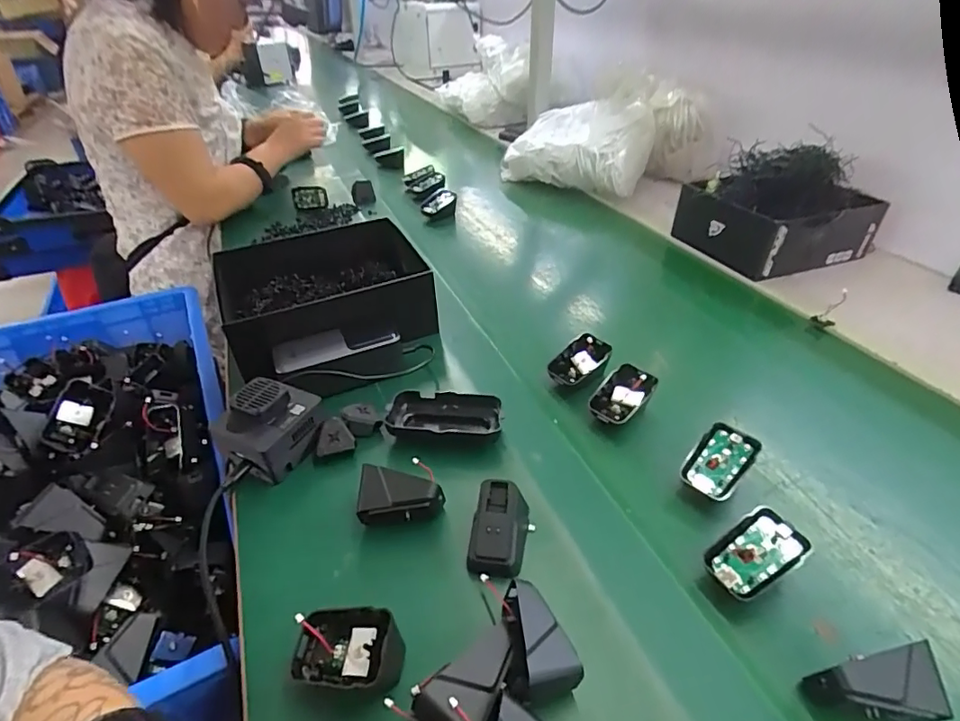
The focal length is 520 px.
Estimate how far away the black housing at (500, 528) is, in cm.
40.0
